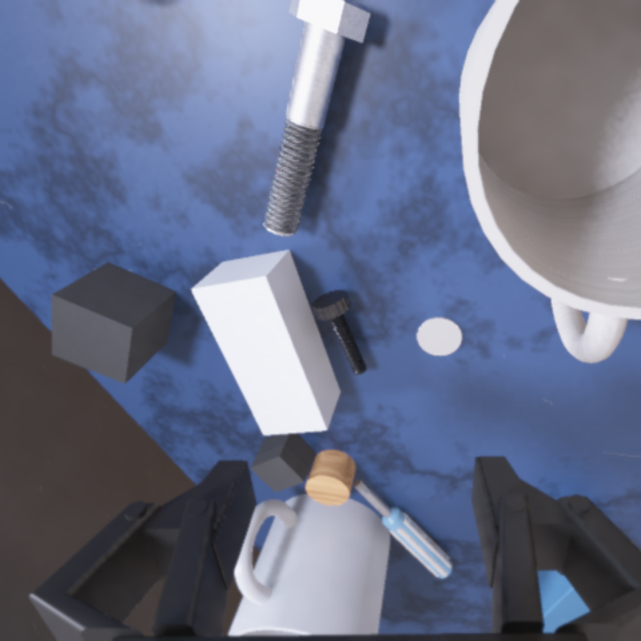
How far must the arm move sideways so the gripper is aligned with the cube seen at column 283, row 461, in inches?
2.2 inches to the left.
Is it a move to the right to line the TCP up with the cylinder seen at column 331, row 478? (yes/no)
No.
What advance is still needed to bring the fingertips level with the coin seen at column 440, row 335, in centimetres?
About 11.5 centimetres.
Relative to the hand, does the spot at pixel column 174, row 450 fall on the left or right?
Left.
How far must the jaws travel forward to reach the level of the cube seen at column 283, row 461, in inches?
About 4.3 inches.
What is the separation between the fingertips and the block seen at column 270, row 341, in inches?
About 4.2 inches.
